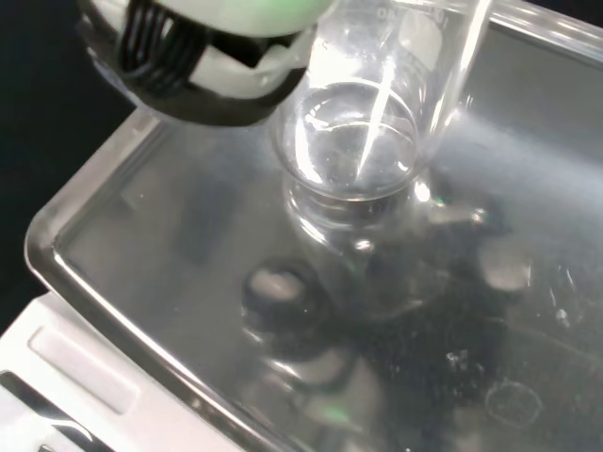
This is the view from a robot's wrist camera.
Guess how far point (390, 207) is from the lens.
17.2 cm.
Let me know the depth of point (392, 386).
14.8 cm.
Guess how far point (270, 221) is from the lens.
17.3 cm.
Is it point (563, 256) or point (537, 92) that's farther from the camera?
Point (537, 92).
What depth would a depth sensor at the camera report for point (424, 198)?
17.2 cm.
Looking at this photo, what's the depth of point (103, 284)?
16.6 cm.
